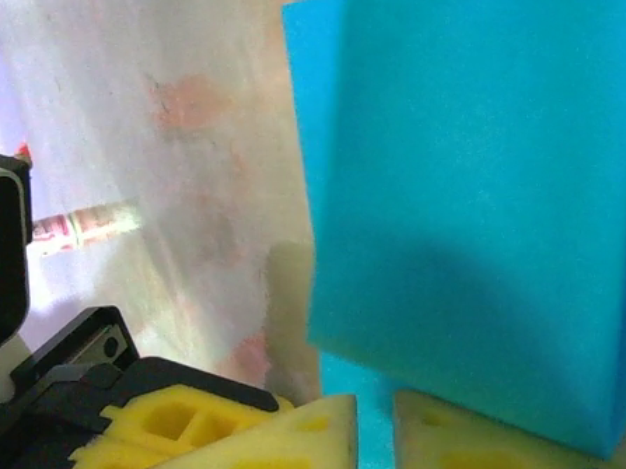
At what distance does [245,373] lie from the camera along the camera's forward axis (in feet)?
0.588

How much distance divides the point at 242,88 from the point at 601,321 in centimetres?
9.0

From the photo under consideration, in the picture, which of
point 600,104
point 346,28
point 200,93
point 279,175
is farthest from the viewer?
point 200,93

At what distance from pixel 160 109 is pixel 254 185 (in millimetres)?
63

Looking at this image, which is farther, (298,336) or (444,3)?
(298,336)

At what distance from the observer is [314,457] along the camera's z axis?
0.236ft

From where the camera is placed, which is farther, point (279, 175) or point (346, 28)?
point (279, 175)

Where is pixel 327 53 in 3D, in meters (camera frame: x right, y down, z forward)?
(0.002, -0.027, 0.080)

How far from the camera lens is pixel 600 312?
0.058 metres

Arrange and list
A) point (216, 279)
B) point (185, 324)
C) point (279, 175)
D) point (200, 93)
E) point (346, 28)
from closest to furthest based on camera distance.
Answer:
point (346, 28) → point (279, 175) → point (200, 93) → point (216, 279) → point (185, 324)

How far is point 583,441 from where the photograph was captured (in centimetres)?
6.6

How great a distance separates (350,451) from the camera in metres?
0.073

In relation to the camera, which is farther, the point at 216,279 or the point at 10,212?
the point at 216,279

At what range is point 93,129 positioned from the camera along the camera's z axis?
276mm

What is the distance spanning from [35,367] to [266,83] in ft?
0.345

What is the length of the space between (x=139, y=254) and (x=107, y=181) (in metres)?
0.046

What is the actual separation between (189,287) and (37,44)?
24.4 cm

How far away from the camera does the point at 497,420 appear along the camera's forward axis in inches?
3.04

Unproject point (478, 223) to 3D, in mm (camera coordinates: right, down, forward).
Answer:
(21, -1, 66)

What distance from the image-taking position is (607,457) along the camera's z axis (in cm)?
6.5

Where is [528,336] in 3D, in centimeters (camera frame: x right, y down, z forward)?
(2.7, 1.3, 6.6)

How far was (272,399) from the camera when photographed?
0.139 meters

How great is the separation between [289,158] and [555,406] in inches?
2.72
